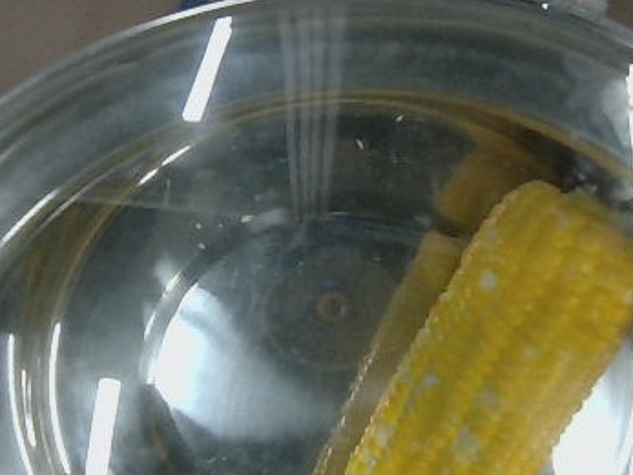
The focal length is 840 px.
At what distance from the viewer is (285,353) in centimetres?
28.7

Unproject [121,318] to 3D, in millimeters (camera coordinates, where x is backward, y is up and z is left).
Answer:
(-273, -26, 63)

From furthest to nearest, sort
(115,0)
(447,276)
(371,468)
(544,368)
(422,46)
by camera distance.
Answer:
(115,0), (447,276), (371,468), (544,368), (422,46)

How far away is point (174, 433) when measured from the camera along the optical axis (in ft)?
0.944

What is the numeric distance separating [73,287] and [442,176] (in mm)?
118

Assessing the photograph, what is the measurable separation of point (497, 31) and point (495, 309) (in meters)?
0.074

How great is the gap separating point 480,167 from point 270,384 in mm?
104

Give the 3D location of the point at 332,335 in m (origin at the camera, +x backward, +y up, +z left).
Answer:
(-0.286, -0.033, -0.006)

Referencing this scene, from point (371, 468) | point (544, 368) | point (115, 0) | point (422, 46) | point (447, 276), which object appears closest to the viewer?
point (422, 46)

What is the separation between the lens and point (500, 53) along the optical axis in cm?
17.9

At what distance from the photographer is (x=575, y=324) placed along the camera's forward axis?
0.698 feet

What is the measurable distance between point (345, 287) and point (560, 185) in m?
0.088

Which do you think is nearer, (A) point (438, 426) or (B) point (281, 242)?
(A) point (438, 426)

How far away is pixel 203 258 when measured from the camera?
276 mm

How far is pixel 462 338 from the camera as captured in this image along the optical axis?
22.3 centimetres

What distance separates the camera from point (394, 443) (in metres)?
0.231

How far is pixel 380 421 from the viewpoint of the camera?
9.45 inches

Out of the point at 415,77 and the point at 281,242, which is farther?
the point at 281,242

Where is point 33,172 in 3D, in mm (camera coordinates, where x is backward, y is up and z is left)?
(-180, 14, 60)

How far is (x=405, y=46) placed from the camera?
0.179m

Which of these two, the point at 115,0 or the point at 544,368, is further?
the point at 115,0

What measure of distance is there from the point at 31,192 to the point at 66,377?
10.2 cm
